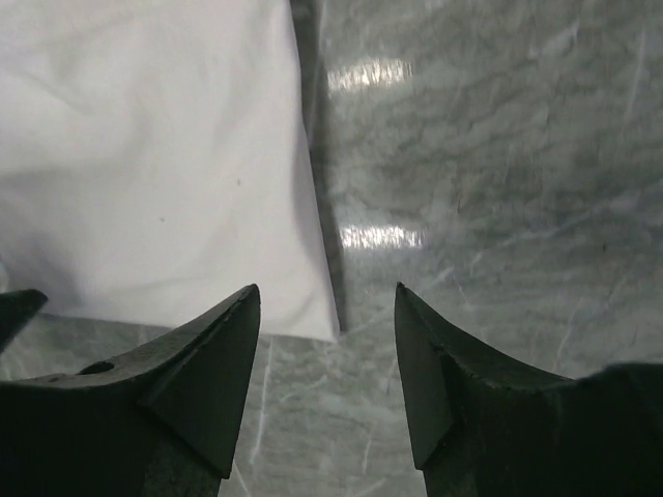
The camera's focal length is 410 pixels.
<question>From the camera, how far is pixel 508,132? Roughly is fine.</question>
<answer>It's 16 cm away.</answer>
<question>If I'm looking through this camera, how far away is pixel 353,249? Roughly is fine.</question>
<answer>Approximately 21 cm.</answer>
<question>Check whether pixel 85,352 lies at a greater depth than pixel 366,385. Return a boolean.</question>
<answer>True</answer>
<question>Along the viewing direction, how far away is pixel 137,409? Roughly is fine.</question>
<answer>It's 6 cm away.</answer>
<question>So how much further back is pixel 281,459 than pixel 215,37, then? Roughly is fine.</question>
<answer>Just about 11 cm.</answer>
